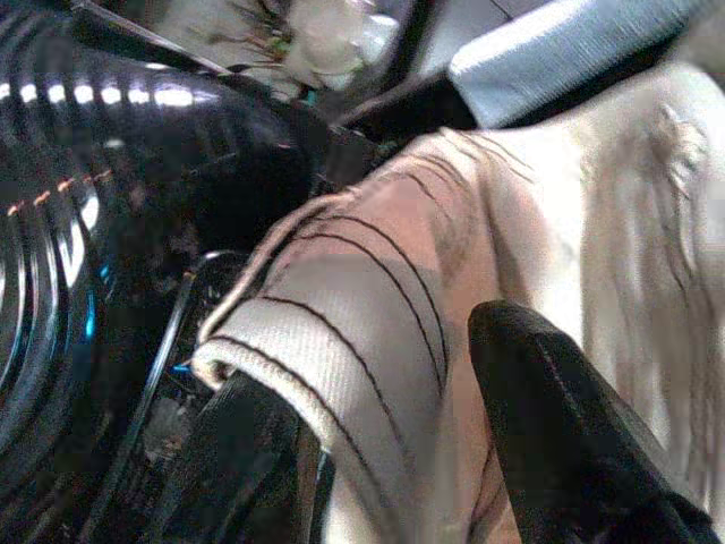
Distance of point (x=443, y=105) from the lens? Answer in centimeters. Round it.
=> 32cm.
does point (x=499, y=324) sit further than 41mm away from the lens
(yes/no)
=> Yes.
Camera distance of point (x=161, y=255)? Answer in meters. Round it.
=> 0.36m.
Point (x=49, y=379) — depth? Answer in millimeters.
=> 348mm.
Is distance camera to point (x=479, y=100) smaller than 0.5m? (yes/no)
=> Yes.
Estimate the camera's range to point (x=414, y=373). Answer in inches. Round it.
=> 3in.
